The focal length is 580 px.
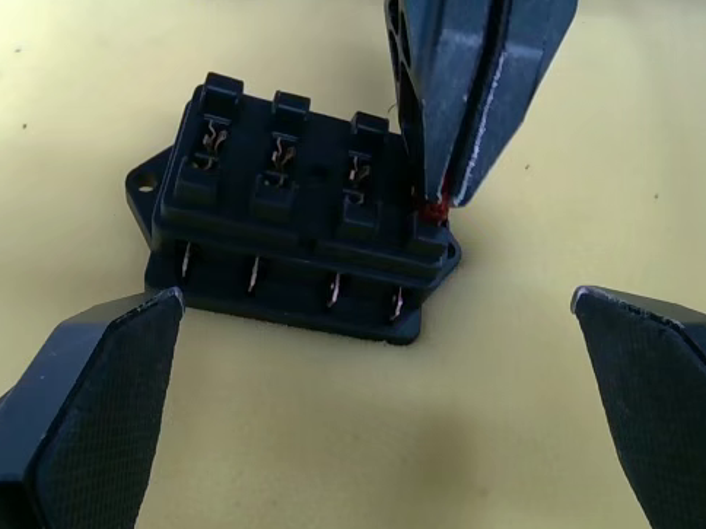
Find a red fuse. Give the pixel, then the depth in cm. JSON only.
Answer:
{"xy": [431, 212], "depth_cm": 11.8}

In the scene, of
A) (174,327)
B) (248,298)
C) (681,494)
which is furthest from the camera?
(248,298)

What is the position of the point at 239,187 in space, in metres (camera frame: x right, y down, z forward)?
(-0.024, -0.017, 0.120)

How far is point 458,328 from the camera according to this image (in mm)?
134

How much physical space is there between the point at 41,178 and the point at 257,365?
0.078m

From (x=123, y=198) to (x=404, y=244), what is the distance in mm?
77

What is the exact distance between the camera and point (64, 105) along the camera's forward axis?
6.32 inches

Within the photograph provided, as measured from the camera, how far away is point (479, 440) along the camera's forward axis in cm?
12.0

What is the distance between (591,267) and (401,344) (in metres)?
0.051

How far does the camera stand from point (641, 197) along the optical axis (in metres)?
0.154

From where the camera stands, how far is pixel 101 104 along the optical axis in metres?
0.162

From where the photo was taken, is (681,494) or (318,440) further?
(318,440)

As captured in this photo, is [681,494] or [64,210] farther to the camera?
[64,210]

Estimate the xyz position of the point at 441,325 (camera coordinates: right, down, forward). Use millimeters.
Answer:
(20, 14, 135)

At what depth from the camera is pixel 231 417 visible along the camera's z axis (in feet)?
0.399

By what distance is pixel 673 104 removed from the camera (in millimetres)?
171

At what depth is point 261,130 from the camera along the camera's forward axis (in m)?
0.126

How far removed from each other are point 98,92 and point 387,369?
11.5cm
